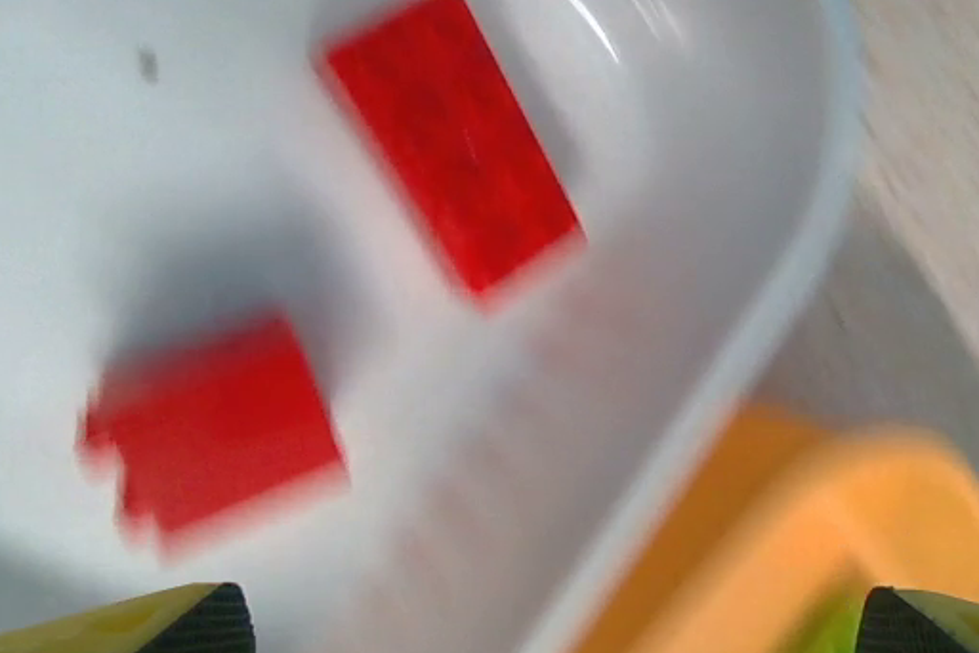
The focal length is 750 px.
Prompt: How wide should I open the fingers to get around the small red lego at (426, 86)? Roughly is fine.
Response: 3 cm

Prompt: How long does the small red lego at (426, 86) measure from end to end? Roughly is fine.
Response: 6 cm

